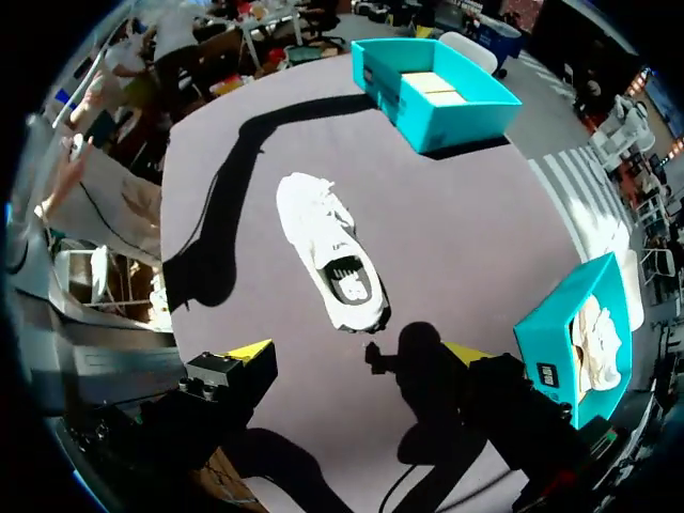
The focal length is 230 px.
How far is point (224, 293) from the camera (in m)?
0.37
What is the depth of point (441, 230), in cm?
39.8
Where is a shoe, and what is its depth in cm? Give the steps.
Location: (326, 251)
Edges: (305, 267), (357, 239)
Apparent size = √((357 − 305)² + (267 − 239)²) = 59 px
True size ≈ 7.8 cm
Distance from the camera = focal length × true size ÷ apparent size = 230 × 7.8 ÷ 59 = 30.4 cm
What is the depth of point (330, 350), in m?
0.35
